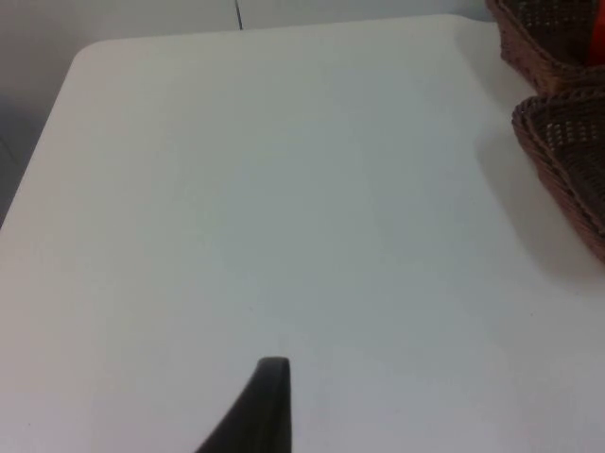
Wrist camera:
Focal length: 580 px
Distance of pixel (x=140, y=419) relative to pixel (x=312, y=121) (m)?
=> about 0.354 metres
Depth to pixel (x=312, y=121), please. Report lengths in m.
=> about 0.630 metres
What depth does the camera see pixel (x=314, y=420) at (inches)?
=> about 16.3 inches
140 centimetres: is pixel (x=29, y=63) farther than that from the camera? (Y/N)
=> N
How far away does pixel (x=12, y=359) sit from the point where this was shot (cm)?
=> about 46.4 centimetres
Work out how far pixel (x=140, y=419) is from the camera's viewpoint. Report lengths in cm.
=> about 42.4 centimetres
